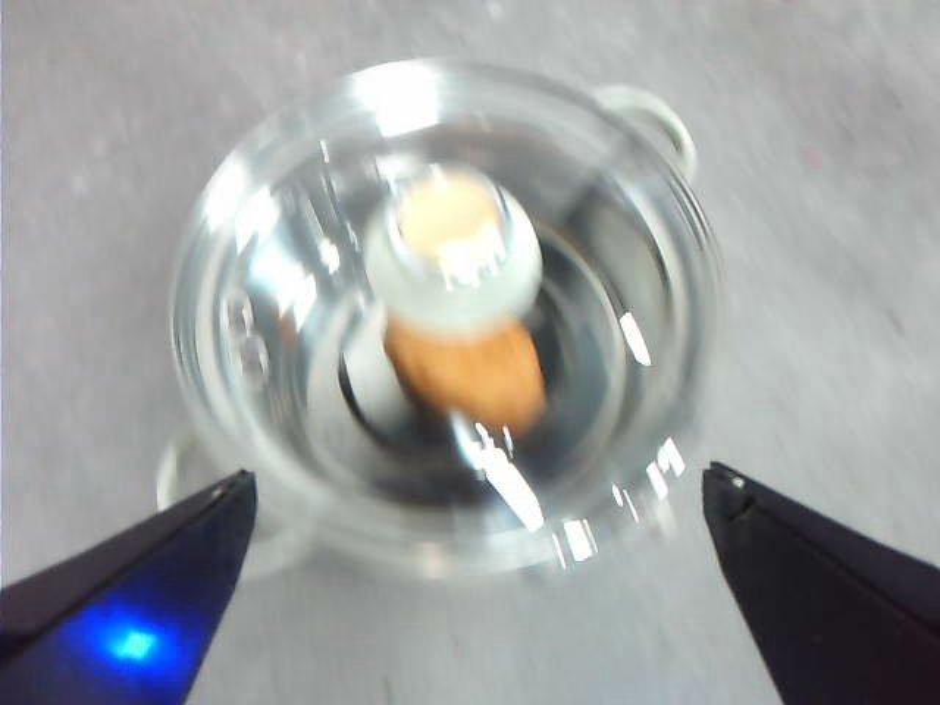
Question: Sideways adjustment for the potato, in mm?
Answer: 7 mm left

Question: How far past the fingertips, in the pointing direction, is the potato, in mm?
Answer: 198 mm

